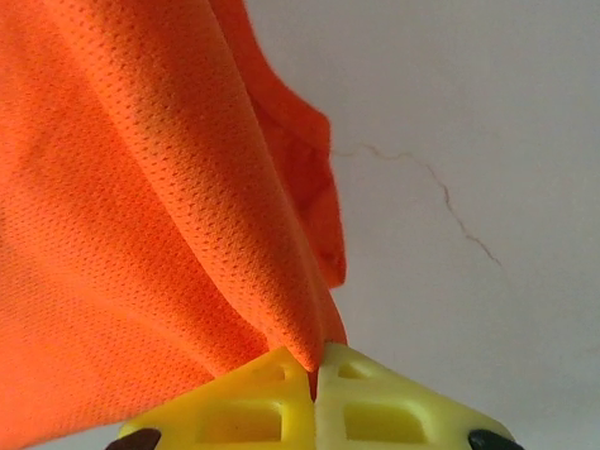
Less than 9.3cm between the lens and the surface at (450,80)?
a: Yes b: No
b
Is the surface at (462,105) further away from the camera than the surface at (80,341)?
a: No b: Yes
b
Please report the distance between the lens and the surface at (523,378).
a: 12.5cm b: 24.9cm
b
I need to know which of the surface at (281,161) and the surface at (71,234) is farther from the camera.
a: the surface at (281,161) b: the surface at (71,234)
a
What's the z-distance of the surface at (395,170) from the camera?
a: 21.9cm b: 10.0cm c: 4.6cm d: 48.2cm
a
